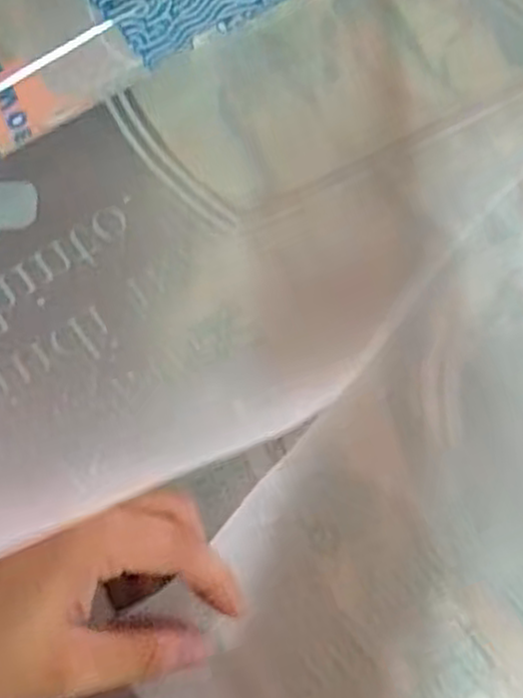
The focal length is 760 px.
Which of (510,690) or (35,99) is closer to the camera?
(510,690)

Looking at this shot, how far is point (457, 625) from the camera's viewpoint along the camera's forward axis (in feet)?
1.079

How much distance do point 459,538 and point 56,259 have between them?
0.757 ft

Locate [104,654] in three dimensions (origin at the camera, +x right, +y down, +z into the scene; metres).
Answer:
(-0.058, 0.111, 0.278)

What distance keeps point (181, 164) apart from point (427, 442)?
0.612ft

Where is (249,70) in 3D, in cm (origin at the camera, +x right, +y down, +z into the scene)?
(-0.7, -15.3, 41.3)

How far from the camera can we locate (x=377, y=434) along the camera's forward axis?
34.3 cm

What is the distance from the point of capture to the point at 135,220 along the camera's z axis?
384 millimetres

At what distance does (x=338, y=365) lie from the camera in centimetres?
34.6

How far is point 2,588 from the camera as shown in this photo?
0.845 feet

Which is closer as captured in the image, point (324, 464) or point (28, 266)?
point (324, 464)

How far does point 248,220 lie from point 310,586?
0.589 ft

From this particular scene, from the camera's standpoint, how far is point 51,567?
0.260 metres

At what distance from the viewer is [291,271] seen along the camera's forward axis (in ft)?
1.224

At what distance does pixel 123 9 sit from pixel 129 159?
0.073m

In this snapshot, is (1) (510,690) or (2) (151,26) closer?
(1) (510,690)

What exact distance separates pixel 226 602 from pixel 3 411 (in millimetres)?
128

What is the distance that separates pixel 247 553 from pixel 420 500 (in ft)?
0.265

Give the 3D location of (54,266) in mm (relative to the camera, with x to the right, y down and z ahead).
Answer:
(-104, -42, 375)

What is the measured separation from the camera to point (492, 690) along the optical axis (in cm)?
32.3

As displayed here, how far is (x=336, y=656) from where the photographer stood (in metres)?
0.322
